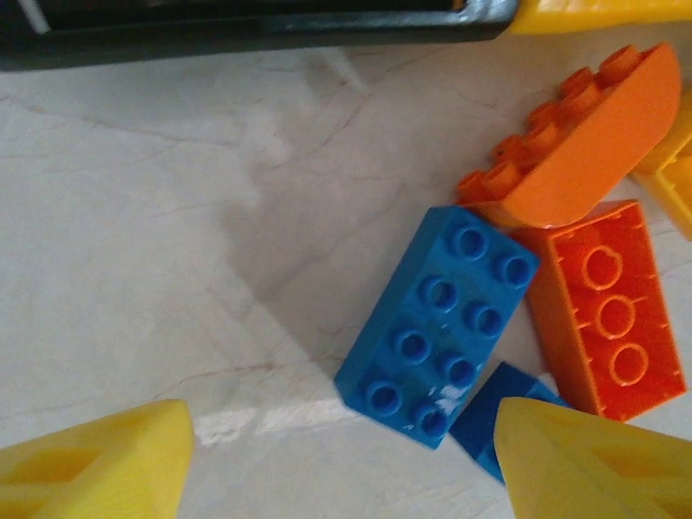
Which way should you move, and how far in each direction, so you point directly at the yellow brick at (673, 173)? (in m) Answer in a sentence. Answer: The gripper is lined up with the yellow brick at (673, 173) once it moves 0.100 meters right and 0.041 meters up.
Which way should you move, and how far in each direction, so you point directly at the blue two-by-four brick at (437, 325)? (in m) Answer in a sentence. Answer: The gripper is lined up with the blue two-by-four brick at (437, 325) once it moves 0.026 meters right and 0.004 meters up.
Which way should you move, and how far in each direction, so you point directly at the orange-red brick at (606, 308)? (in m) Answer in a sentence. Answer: The gripper is lined up with the orange-red brick at (606, 308) once it moves 0.081 meters right and 0.003 meters up.
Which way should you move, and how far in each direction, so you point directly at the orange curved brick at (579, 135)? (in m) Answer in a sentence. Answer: The gripper is lined up with the orange curved brick at (579, 135) once it moves 0.061 meters right and 0.054 meters up.
